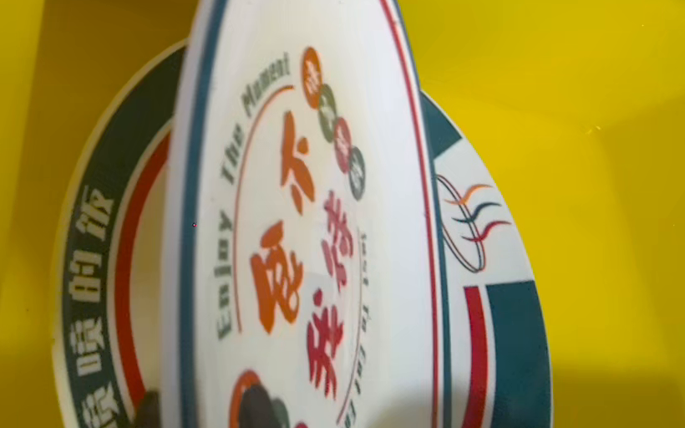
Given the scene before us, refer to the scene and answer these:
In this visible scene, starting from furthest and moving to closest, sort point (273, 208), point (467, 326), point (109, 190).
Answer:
point (467, 326) > point (109, 190) > point (273, 208)

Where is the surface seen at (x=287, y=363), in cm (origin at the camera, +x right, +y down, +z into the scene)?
(-1.3, 2.9, 13.1)

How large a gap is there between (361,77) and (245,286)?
0.277 feet

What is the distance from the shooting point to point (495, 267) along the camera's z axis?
268 millimetres

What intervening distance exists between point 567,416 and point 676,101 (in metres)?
0.169

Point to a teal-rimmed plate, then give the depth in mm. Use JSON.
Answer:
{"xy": [505, 385], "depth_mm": 253}

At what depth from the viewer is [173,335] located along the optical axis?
0.072 m

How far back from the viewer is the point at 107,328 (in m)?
0.155

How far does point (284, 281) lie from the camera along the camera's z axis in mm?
128

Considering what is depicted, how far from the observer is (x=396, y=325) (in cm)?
20.6

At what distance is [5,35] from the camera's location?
0.094 metres

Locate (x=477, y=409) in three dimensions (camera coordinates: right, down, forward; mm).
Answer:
(45, 64, 247)

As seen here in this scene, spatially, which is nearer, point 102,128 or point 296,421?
point 296,421

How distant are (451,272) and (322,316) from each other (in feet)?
0.400

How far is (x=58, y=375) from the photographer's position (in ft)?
0.472

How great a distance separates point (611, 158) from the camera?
378 mm

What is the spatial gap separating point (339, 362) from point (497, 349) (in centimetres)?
11.2

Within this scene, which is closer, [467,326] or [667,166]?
[467,326]
